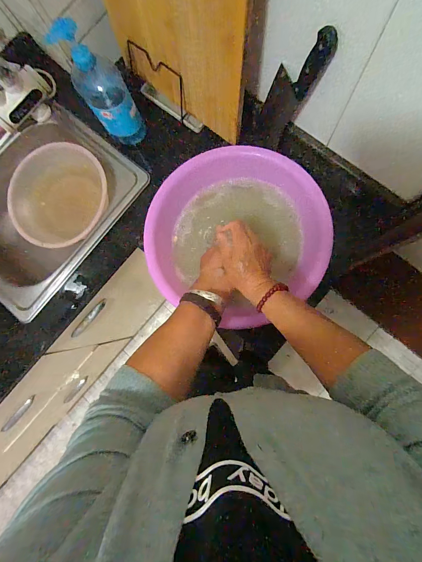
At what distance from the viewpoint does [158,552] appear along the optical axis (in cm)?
14.9

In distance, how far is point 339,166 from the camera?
0.562 meters

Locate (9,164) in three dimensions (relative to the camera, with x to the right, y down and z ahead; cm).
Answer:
(-54.1, -31.3, 75.1)

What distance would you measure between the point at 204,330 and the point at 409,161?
433 millimetres

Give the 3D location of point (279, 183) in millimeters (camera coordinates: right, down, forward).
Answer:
(134, -191, 550)

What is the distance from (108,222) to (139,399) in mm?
463

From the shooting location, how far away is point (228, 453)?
0.692 ft

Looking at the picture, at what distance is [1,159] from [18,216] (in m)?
0.151

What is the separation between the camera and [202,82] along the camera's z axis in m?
0.511

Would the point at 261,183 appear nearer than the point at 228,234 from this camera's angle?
No

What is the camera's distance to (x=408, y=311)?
0.517 m

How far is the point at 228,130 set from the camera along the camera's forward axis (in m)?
0.571

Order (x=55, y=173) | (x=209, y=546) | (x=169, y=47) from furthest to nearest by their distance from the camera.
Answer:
1. (x=55, y=173)
2. (x=169, y=47)
3. (x=209, y=546)

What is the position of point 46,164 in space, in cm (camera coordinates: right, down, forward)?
(-44.1, -31.3, 75.1)

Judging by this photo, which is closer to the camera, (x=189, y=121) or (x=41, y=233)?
(x=189, y=121)

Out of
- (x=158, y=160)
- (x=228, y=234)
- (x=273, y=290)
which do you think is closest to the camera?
(x=273, y=290)

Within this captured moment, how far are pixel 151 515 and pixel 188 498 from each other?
0.024 metres

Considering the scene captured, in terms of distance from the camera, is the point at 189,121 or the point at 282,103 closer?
the point at 282,103

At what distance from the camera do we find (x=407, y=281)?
0.523 metres

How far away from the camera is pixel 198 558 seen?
0.489 ft

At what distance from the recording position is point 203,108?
56.5 centimetres

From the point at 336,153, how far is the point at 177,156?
0.349 m

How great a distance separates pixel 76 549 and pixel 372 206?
63.1 cm
